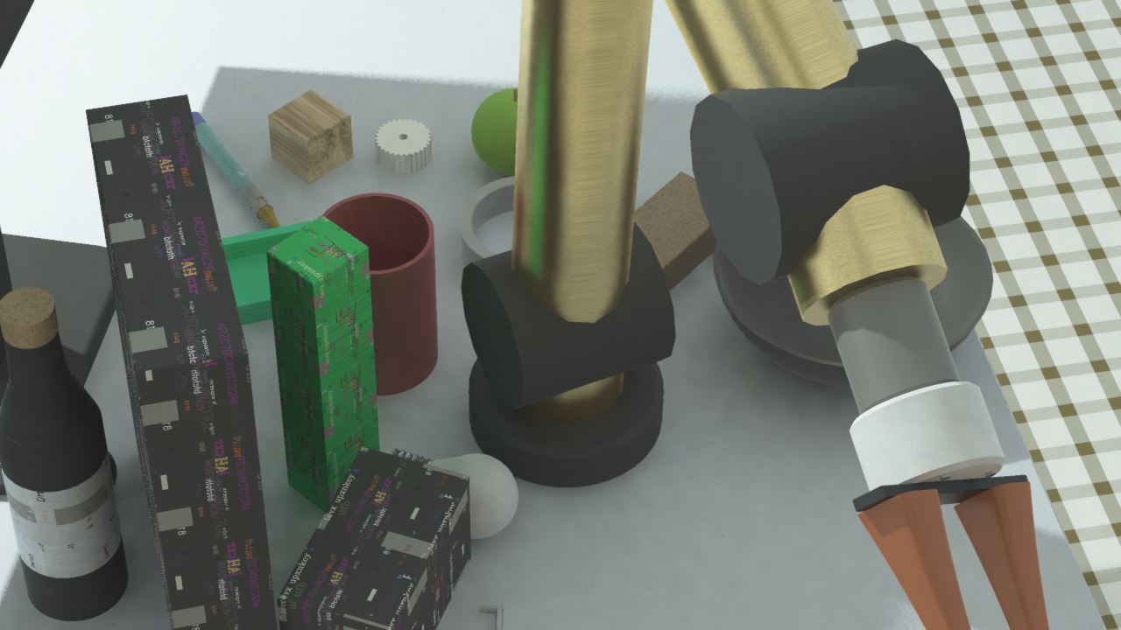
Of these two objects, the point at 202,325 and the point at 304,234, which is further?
the point at 304,234

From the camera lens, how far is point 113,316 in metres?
1.732

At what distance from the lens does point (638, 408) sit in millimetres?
1631

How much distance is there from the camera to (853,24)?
3.363 metres

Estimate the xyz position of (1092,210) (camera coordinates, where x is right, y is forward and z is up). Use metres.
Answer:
(0.628, 3.119, 0.124)

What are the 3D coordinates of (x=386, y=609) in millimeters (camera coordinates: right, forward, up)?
(-96, 1464, -163)

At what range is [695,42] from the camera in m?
1.249

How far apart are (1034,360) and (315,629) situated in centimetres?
161.5

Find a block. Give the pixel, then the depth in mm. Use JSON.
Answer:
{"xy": [311, 136], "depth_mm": 1800}

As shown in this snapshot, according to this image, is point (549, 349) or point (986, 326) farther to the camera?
point (986, 326)

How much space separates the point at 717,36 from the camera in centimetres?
123.6

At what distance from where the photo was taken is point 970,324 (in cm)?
164.9

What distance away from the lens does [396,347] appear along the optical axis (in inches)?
65.21

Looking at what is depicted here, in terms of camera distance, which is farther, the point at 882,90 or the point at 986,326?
the point at 986,326

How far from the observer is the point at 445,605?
155.7cm

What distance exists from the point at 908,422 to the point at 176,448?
39.2 centimetres

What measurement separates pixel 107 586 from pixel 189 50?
52.0 centimetres

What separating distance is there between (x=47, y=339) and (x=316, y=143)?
426 mm
